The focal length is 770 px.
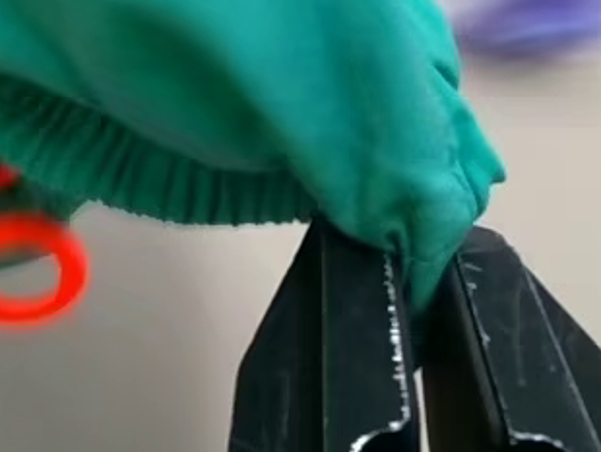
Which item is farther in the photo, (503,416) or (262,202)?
(262,202)

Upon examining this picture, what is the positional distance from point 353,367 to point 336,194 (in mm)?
19

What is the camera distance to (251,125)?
0.082 m

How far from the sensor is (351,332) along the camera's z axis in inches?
2.68

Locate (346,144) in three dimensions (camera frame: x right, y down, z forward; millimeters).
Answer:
(5, -8, 76)

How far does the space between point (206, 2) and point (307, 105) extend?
0.014 metres

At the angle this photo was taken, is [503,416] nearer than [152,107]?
Yes

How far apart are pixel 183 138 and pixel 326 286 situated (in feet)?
0.084

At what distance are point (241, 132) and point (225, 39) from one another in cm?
1.2

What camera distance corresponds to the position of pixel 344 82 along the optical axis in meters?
0.075

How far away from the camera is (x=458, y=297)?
7.2 cm

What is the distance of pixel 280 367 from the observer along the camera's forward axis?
2.66 inches

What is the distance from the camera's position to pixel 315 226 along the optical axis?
7.9cm

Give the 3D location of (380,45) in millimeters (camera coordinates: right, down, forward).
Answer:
(8, -18, 74)

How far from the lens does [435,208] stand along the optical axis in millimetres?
76

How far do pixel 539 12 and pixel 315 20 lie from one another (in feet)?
1.327

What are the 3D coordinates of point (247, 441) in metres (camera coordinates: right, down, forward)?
(-0.004, 0.017, 0.063)

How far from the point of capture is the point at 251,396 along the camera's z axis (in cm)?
6.6

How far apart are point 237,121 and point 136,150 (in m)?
0.021

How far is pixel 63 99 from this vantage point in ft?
0.318
